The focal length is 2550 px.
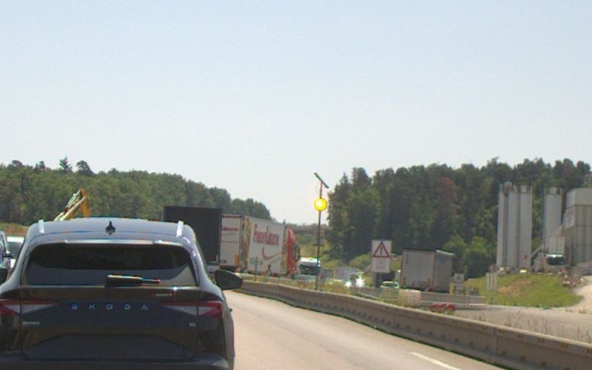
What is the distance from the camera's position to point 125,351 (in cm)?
1708

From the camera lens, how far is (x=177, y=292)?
17.1m

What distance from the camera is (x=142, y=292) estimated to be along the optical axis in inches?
670

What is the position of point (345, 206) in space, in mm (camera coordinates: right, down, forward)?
(1365, 606, 70179)

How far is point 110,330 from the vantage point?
17.0 metres

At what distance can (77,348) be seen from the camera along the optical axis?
17011mm

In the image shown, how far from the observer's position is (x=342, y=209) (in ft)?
231

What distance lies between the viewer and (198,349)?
17.2m

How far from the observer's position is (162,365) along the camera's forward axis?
17.0 meters

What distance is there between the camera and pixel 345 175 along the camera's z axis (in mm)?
70071
